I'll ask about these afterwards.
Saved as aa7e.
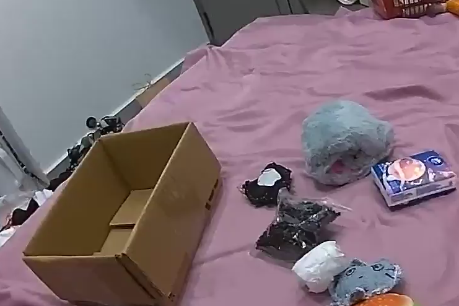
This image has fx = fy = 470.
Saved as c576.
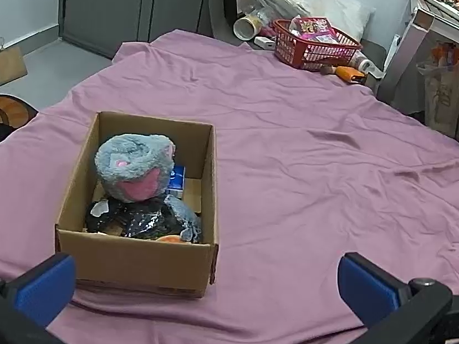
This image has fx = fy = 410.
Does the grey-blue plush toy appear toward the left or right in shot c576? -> Left
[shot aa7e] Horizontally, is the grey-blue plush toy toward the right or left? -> Right
